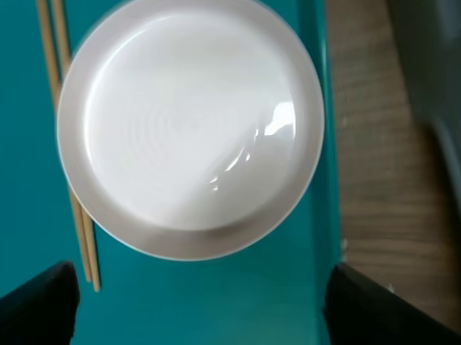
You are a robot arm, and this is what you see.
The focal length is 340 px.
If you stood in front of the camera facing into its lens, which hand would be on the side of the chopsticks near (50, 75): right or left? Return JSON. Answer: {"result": "right"}
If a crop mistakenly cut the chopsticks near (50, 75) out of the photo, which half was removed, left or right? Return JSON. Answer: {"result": "left"}
